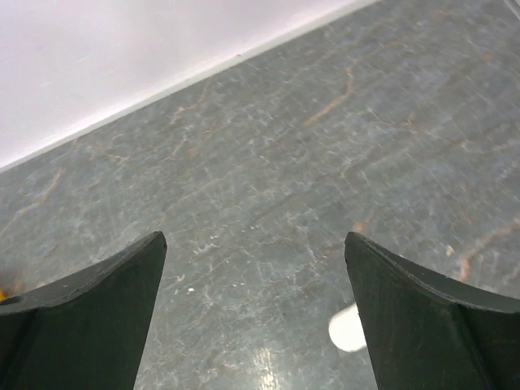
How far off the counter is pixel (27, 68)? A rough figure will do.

It's 0.14m up.

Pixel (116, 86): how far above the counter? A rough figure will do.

It's 0.04m up.

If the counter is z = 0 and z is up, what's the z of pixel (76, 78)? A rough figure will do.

It's 0.09m up.

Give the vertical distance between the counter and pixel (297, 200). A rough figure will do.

It's 0.00m up.

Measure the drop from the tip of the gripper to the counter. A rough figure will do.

The tips are 0.25m up.

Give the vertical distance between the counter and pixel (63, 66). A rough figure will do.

Its height is 0.11m.

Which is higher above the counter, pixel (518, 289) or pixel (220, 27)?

Pixel (220, 27) is higher.

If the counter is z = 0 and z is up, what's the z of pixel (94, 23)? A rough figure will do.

It's 0.15m up.

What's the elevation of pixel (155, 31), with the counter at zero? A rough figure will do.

It's 0.09m up.

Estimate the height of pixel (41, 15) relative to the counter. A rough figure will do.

Its height is 0.19m.

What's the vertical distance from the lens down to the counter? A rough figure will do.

The camera is at 0.38m.

